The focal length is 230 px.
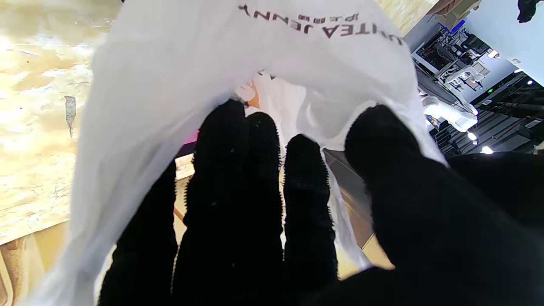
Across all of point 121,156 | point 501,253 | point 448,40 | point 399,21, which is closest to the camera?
point 501,253

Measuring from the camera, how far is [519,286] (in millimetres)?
43

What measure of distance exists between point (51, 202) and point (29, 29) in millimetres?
271

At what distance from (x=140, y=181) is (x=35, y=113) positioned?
0.679 feet

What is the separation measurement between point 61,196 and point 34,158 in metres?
0.108

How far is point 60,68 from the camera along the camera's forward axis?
0.651 ft

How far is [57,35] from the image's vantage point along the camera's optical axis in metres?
0.178

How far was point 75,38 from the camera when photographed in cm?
18.8

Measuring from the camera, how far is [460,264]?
0.047 meters

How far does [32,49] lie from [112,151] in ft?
0.529

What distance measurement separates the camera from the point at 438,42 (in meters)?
3.448

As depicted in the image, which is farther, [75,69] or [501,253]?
[75,69]

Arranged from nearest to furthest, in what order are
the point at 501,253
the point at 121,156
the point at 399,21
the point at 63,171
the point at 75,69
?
the point at 501,253, the point at 121,156, the point at 75,69, the point at 63,171, the point at 399,21

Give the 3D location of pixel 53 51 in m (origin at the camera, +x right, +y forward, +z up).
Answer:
(-0.168, 0.184, 0.081)

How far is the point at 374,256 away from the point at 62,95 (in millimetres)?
761

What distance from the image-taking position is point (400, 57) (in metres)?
0.091

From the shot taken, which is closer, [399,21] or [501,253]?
[501,253]

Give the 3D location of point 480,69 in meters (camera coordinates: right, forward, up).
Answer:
(3.302, 3.451, 1.241)

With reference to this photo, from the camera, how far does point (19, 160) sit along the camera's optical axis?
24.4 centimetres

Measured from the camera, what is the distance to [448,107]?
60.18 inches

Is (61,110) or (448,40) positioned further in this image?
(448,40)

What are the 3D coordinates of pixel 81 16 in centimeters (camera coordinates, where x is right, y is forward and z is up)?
(-14.0, 17.8, 10.5)
